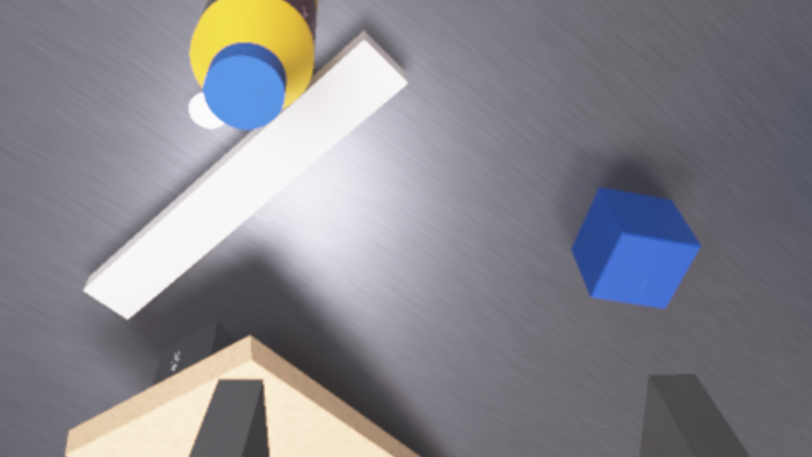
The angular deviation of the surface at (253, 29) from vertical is 30 degrees.
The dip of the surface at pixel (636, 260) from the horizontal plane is 0 degrees.
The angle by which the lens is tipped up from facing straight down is 36 degrees.
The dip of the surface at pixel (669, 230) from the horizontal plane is 90 degrees.
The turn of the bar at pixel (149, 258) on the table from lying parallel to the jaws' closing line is 41 degrees.
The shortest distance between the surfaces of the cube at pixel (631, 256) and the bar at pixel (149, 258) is 13.2 centimetres.
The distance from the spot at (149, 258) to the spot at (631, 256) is 26.6 centimetres.
